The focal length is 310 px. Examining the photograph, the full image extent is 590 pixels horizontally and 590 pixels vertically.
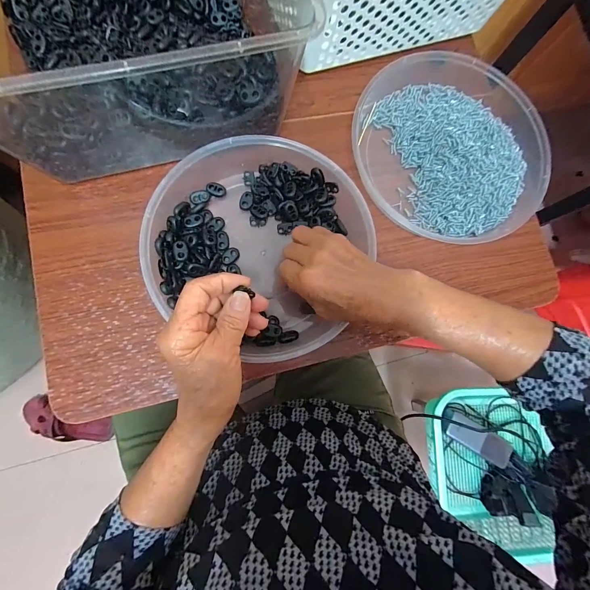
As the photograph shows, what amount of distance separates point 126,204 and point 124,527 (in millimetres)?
303

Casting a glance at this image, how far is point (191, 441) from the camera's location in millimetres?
234

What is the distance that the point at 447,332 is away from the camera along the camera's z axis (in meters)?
0.244

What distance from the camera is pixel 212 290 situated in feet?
0.767

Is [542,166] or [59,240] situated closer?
[59,240]

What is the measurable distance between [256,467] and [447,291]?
24.7cm

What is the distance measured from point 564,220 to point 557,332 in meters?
1.198

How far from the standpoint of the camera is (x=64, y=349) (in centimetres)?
30.7

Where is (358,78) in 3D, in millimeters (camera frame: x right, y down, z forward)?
(82, -282, 399)

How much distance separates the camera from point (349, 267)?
26.1 centimetres

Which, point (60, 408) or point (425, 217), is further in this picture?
point (425, 217)

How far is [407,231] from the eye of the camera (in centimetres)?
36.7

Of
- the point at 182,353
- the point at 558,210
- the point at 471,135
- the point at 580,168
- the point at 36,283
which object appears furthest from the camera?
the point at 580,168

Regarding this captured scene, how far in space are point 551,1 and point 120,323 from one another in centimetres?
94.7

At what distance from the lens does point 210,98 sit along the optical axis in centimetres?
27.4

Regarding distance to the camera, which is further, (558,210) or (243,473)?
(558,210)

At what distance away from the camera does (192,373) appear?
0.709 feet

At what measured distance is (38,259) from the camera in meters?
0.316

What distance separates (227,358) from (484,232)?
33.4 cm

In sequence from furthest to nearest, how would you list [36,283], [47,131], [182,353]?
[36,283]
[47,131]
[182,353]

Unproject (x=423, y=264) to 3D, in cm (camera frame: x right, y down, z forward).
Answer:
(15.3, -3.6, 36.6)

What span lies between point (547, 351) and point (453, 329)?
0.221 feet

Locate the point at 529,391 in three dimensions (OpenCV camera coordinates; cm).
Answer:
(18.7, 7.7, 24.3)
